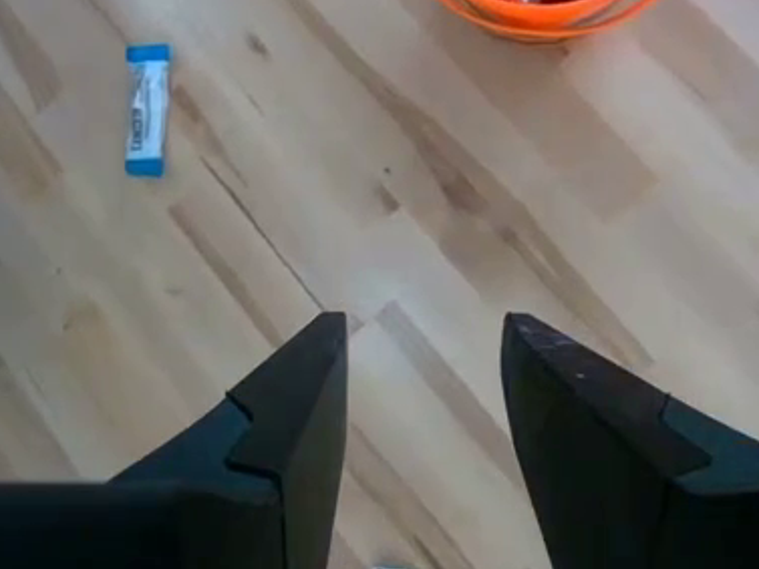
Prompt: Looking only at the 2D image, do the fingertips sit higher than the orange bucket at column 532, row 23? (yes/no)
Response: No.

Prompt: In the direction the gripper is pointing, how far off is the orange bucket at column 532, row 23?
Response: The orange bucket at column 532, row 23 is 24.9 cm ahead.

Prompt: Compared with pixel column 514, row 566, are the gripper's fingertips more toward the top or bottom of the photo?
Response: The gripper's fingertips are closer to the top edge than pixel column 514, row 566.

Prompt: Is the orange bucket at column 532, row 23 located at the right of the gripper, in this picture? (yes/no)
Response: Yes

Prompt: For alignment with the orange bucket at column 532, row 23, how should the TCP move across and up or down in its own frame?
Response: Move 6.6 cm to the right and 4.4 cm up.

